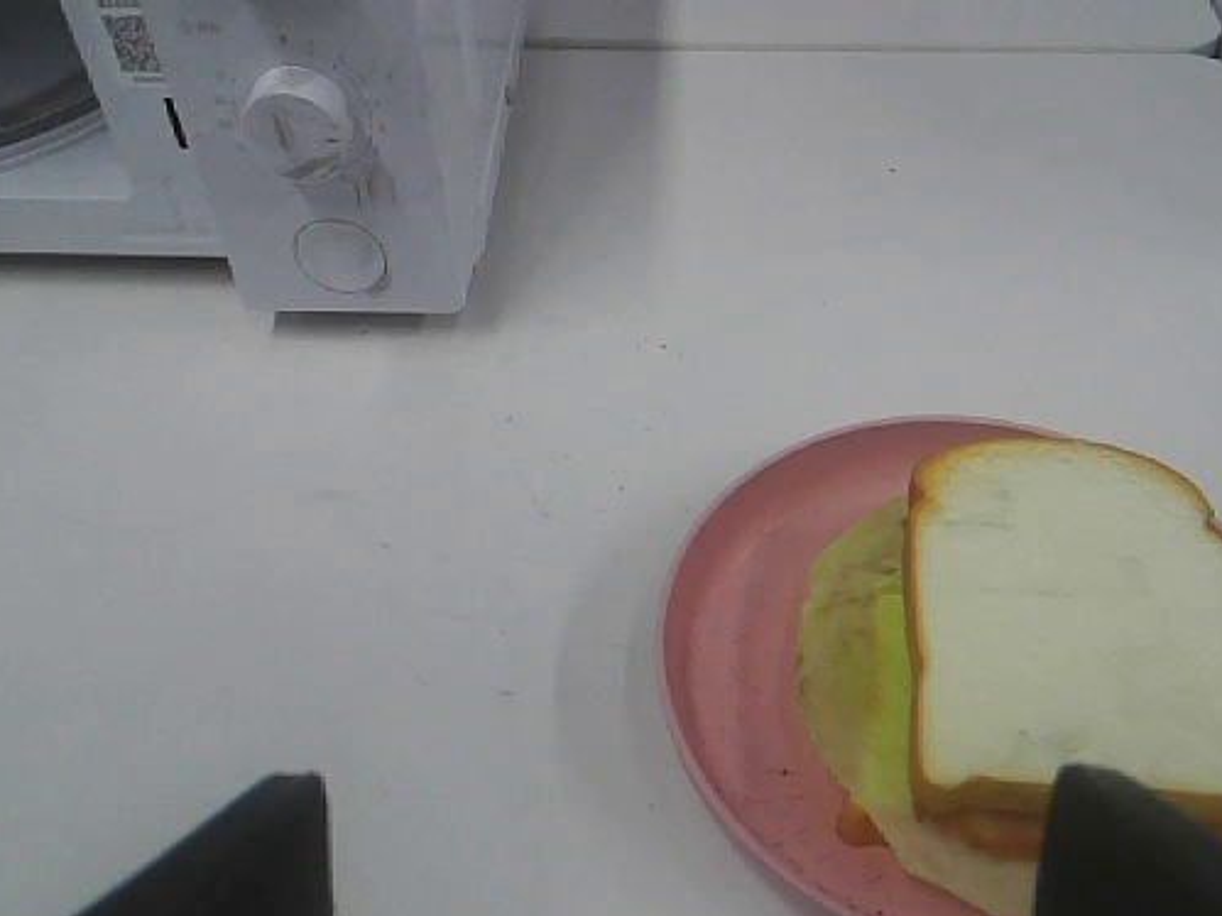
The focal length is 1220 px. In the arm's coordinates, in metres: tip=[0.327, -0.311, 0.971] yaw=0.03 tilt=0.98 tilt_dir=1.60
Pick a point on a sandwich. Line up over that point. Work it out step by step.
Sandwich: pixel (1078, 638)
Going straight down, the gripper lands: below the image
Offset right in the image ≈ 0.125 m
Offset up in the image ≈ 0.145 m
Image right, in the arm's axes = (cos(yaw), sin(yaw)) = (cos(0.03), sin(0.03)) = (1.000, 0.030)
Image up, in the arm's axes = (-sin(yaw), cos(yaw)) = (-0.030, 1.000)
Move = offset right * image right + offset up * image up = 0.125 * (1.000, 0.030) + 0.145 * (-0.030, 1.000) = (0.121, 0.149) m
Target = tip + move = (0.327, -0.311) + (0.121, 0.149) = (0.448, -0.162) m
Length of the move = sqrt(0.121^2 + 0.149^2) = 0.192 m
Lined up already (within 0.02 m)? 0.192 >= 0.02, so no
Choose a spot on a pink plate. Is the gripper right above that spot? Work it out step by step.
Pink plate: pixel (735, 638)
Going straight down, the gripper lands: below the image
Offset right in the image ≈ 0.026 m
Offset up in the image ≈ 0.174 m
Image right, in the arm's axes = (cos(yaw), sin(yaw)) = (cos(0.03), sin(0.03)) = (1.000, 0.030)
Image up, in the arm's axes = (-sin(yaw), cos(yaw)) = (-0.030, 1.000)
Move = offset right * image right + offset up * image up = 0.026 * (1.000, 0.030) + 0.174 * (-0.030, 1.000) = (0.021, 0.175) m
Target = tip + move = (0.327, -0.311) + (0.021, 0.175) = (0.348, -0.136) m
Length of the move = sqrt(0.021^2 + 0.175^2) = 0.176 m
Lined up (within 0.02 m)? 0.176 >= 0.02, so no
